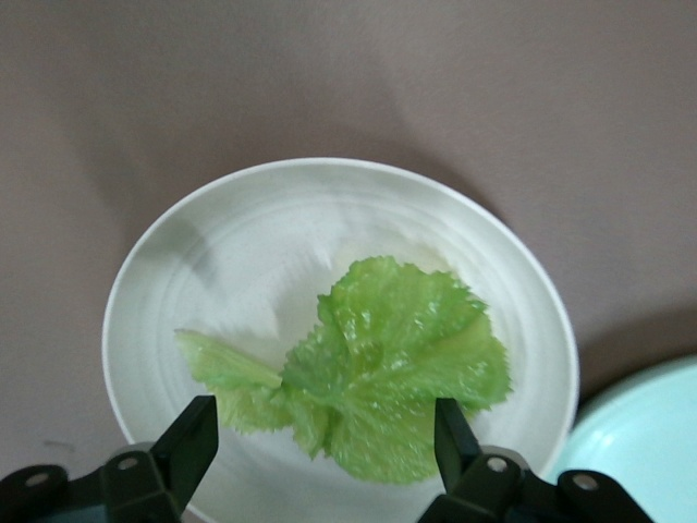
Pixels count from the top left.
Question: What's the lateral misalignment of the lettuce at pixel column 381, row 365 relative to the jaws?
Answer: Right: 2.5 cm

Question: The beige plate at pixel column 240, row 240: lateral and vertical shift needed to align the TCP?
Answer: Left: 4.4 cm, then up: 7.1 cm

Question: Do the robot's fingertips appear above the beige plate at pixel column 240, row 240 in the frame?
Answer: No

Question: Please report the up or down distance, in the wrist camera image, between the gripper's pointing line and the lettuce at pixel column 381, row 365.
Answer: Up: 0.8 cm

